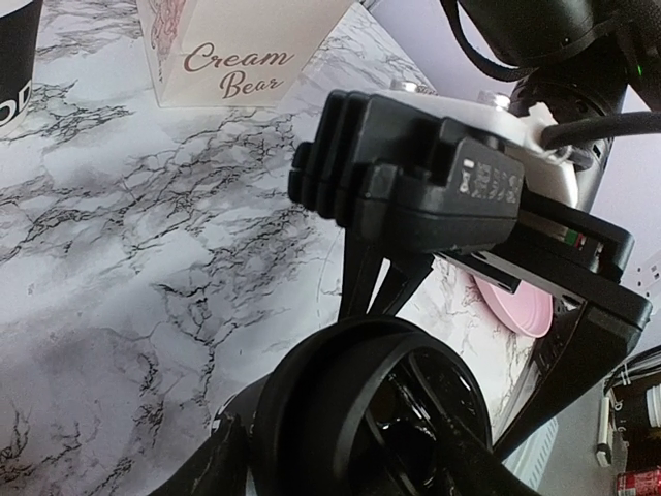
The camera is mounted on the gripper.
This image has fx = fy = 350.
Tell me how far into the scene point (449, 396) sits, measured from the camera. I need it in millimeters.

107 millimeters.

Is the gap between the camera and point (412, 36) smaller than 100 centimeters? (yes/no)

Yes.

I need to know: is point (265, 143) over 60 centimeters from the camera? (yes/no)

No.

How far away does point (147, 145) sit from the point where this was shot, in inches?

8.2 inches.

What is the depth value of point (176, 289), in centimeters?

18.3 centimeters.

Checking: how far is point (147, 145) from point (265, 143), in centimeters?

9.9 centimeters.

